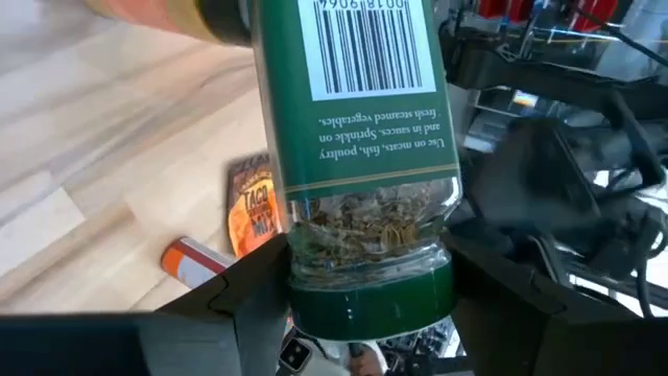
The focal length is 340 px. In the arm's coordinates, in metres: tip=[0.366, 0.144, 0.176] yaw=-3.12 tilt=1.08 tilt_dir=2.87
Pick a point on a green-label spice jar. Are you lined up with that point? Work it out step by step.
Green-label spice jar: pixel (365, 157)
Where the gripper would land if lowered vertically: (58, 131)
Gap right in the image ≈ -0.011 m (as if seen from straight overhead; perspective puts the point's pixel right of the landing spot)
Gap up in the image ≈ 0.040 m (as if seen from straight overhead; perspective puts the point's pixel below the landing spot)
Image right, in the arm's axes = (cos(yaw), sin(yaw)) = (cos(-3.12), sin(-3.12)) = (-1.000, -0.022)
Image up, in the arm's axes = (-sin(yaw), cos(yaw)) = (0.022, -1.000)
Move = gap right * image right + gap up * image up = -0.011 * (-1.000, -0.022) + 0.040 * (0.022, -1.000) = (0.012, -0.040) m
Goal = tip + move = (0.366, 0.144) + (0.012, -0.040) = (0.378, 0.104) m
Distance to move = sqrt(0.012^2 + (-0.040)^2) = 0.042 m
Lined up (within 0.02 m)? 0.042 >= 0.02, so no
